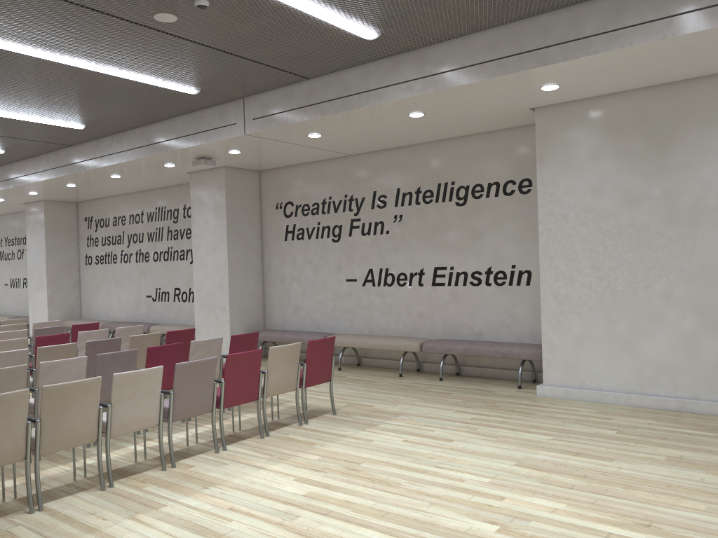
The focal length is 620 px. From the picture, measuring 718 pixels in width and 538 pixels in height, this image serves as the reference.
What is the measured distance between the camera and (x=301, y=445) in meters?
5.82

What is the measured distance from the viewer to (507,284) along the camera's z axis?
8.73 m

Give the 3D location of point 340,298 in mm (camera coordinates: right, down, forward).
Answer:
(-317, 487, 10617)

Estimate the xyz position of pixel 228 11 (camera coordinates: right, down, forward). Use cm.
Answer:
(-118, -233, 562)

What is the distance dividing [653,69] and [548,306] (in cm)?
285

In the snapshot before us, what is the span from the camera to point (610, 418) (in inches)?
253

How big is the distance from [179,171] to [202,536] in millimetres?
8700

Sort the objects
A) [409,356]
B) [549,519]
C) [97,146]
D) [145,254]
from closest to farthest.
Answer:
[549,519] → [409,356] → [97,146] → [145,254]

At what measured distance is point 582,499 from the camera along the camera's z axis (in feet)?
14.1

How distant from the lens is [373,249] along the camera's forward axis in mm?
10156

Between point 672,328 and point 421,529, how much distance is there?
4.20m

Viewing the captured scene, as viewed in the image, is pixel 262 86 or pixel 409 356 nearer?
pixel 262 86

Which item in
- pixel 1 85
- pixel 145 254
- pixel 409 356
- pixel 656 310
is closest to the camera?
pixel 656 310

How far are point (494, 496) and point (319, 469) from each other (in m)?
1.46

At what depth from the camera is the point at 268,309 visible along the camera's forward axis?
1169 centimetres

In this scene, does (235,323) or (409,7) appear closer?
(409,7)

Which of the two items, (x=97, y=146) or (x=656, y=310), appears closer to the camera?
(x=656, y=310)

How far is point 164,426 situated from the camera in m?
6.67

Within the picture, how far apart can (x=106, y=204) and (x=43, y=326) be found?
17.3ft

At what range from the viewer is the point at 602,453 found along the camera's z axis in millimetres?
5288

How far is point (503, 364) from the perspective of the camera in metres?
8.81

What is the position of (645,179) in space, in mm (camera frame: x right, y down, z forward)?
(3137, -985, 6810)

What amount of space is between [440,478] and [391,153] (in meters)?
6.17
